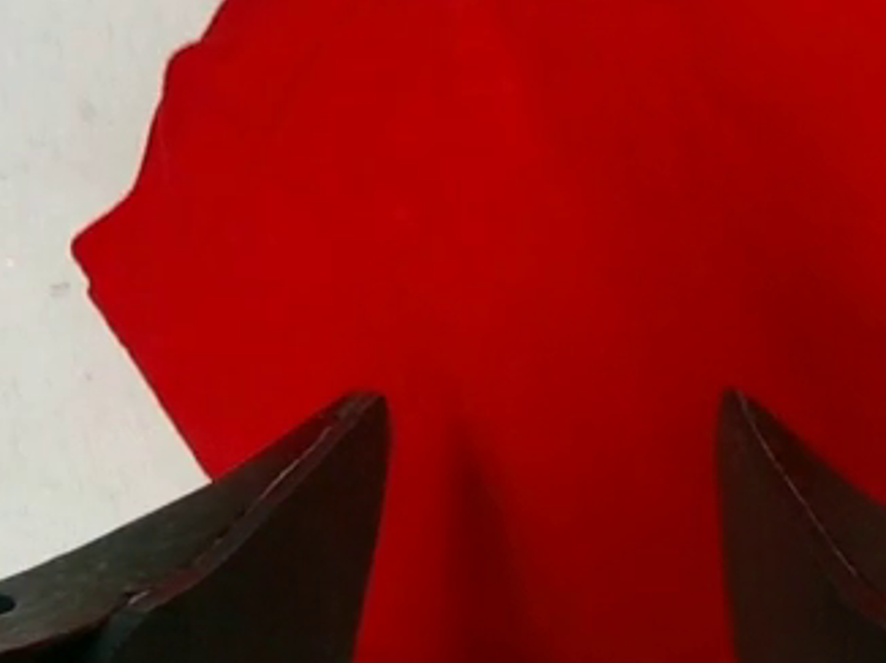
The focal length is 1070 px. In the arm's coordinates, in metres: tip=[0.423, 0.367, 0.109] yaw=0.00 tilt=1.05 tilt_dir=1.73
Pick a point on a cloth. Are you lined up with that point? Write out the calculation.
Cloth: pixel (650, 180)
Where the gripper would land if lowered vertically: (624, 429)
Offset right in the image ≈ 0.006 m
Offset up in the image ≈ 0.044 m
Image right, in the arm's axes = (cos(yaw), sin(yaw)) = (cos(0.00), sin(0.00)) = (1.000, 0.000)
Image up, in the arm's axes = (-sin(yaw), cos(yaw)) = (0.000, 1.000)
Move = offset right · image right + offset up · image up = 0.006 · (1.000, 0.000) + 0.044 · (0.000, 1.000) = (0.006, 0.044) m
New position = tip + move = (0.423, 0.367) + (0.006, 0.044) = (0.429, 0.411) m
Distance to move = √(0.006² + 0.044²) = 0.044 m
Lined up (within 0.02 m)? 0.044 ≥ 0.02, so no
